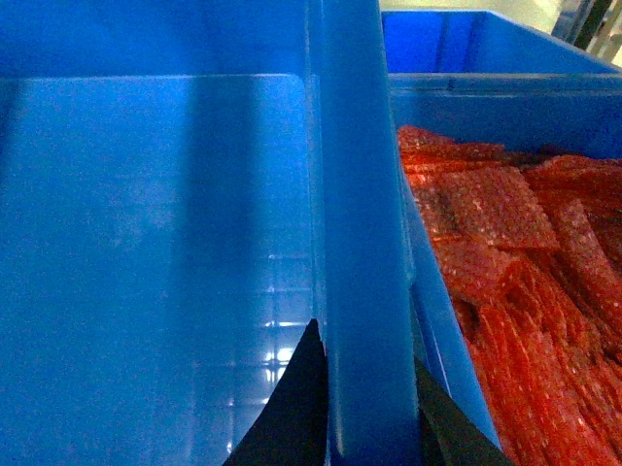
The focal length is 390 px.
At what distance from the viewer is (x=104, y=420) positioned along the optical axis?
0.676 ft

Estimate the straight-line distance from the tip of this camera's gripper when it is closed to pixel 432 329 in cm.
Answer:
11.3

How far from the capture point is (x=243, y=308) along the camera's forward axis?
9.12 inches

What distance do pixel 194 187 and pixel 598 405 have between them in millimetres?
305

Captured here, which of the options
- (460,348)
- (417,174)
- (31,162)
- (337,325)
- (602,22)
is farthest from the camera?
(602,22)

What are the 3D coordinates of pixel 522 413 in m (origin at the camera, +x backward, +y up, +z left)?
(-0.232, -0.103, -0.123)

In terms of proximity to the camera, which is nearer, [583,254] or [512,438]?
[512,438]

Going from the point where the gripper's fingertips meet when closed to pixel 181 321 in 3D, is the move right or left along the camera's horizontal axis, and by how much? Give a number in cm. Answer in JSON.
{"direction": "left", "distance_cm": 8.8}

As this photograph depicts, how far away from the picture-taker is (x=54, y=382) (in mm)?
214

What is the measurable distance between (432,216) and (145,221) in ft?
0.859

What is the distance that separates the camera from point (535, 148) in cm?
50.2

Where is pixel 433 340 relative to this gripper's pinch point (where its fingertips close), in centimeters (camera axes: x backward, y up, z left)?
(-9.4, -2.7, -4.9)

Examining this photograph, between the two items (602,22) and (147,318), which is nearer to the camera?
(147,318)

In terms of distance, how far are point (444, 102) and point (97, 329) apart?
42.1 cm

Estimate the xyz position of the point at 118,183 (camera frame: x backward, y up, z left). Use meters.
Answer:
(-0.257, 0.038, 0.132)

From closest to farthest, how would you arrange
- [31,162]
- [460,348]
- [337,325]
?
[337,325], [460,348], [31,162]

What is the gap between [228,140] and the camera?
0.271 metres

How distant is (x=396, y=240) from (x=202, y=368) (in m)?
0.176

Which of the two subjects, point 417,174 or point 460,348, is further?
point 417,174

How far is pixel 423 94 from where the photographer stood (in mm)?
452

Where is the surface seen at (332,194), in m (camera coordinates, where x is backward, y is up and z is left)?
(-0.081, 0.010, -0.003)

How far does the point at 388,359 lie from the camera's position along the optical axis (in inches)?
2.77

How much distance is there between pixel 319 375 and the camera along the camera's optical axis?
7.7 centimetres

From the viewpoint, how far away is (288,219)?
0.259 m

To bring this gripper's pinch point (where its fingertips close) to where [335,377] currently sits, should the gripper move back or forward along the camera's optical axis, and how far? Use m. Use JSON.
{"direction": "back", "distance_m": 0.031}

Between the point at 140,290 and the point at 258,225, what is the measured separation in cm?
8.1

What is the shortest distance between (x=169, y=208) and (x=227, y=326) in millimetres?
86
